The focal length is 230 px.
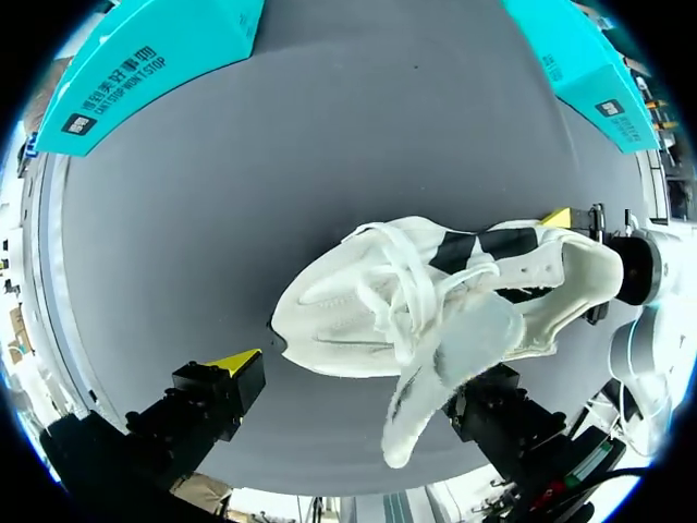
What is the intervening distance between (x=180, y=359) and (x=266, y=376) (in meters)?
0.116

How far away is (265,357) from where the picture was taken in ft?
0.672

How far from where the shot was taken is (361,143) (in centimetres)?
17.3

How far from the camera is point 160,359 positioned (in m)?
0.207

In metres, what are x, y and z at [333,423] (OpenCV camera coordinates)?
(-0.015, 0.180, 0.221)

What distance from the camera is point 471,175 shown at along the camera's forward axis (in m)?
0.179

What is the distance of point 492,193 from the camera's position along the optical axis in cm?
18.1

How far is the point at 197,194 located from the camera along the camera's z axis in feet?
0.580

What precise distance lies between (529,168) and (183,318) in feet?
1.348

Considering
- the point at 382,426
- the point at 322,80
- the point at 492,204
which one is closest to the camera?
the point at 322,80

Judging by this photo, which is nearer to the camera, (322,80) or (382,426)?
(322,80)

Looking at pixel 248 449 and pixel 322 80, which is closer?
pixel 322 80

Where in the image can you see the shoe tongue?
(464, 343)

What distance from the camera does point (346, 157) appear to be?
0.175 m

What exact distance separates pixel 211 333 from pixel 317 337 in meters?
0.134

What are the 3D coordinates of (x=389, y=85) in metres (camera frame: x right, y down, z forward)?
(0.040, -0.169, 0.163)

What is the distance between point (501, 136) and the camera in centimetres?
17.0

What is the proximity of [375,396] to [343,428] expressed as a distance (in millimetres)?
65
